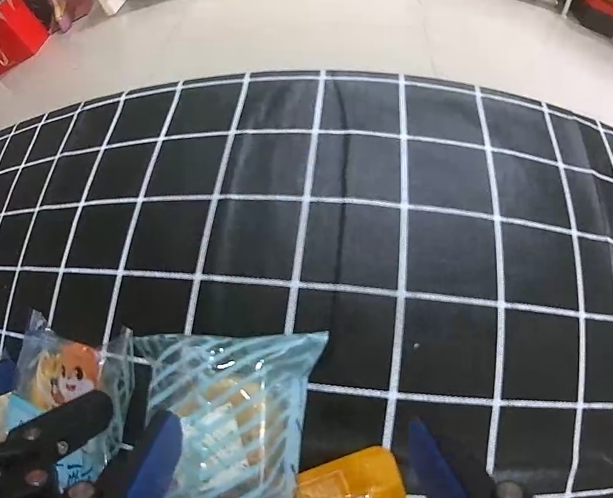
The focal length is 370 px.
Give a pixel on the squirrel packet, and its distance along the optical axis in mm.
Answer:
[68, 380], 131 mm

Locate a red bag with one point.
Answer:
(7, 34)

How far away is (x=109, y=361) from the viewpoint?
137 mm

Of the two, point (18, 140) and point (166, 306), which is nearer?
point (166, 306)

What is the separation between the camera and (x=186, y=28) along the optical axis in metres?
0.985

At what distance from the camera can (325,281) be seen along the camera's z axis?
172mm

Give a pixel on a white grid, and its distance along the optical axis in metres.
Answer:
[412,241], 0.174 metres

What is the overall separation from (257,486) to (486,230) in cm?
15.7

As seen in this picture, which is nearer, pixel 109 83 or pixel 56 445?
pixel 56 445

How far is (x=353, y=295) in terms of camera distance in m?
0.168

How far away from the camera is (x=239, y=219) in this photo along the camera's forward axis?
190 millimetres

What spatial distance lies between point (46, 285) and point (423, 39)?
990mm

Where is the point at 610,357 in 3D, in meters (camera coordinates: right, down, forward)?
(0.160, 0.046, 0.139)

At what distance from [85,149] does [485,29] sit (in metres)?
1.077

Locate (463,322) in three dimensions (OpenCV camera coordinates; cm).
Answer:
(7.2, 3.1, 15.7)

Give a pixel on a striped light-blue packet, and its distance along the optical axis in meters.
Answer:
(230, 409), 0.121 meters

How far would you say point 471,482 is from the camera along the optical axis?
0.071 metres

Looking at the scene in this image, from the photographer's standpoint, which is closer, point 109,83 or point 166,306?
point 166,306

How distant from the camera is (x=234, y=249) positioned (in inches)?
7.23

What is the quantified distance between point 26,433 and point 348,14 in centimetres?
112.4

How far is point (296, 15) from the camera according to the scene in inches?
36.54
